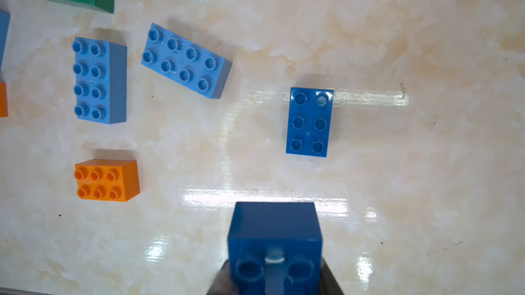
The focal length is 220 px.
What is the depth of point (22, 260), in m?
0.26
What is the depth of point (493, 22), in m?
0.16
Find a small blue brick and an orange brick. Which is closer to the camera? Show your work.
Small blue brick: at (173, 57), depth ≈ 17.7 cm
Orange brick: at (107, 179), depth ≈ 19.7 cm
Compare the depths: 17.7 < 19.7
Closer to the camera: small blue brick
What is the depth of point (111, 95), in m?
0.19
